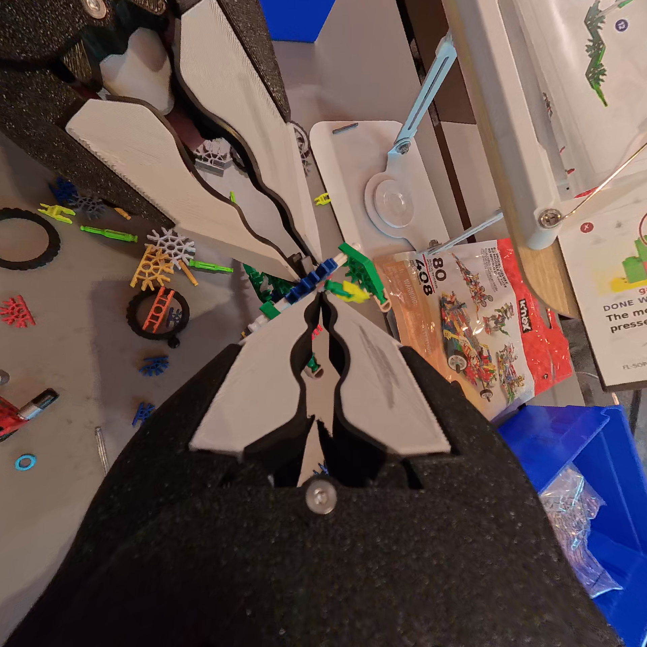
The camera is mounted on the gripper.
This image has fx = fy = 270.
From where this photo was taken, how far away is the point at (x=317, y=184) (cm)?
31.0 cm
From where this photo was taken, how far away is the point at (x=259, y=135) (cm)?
10.9 cm
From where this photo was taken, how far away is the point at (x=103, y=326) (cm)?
21.2 cm
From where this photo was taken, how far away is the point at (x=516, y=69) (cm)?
16.4 cm
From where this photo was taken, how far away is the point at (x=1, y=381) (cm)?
18.1 cm
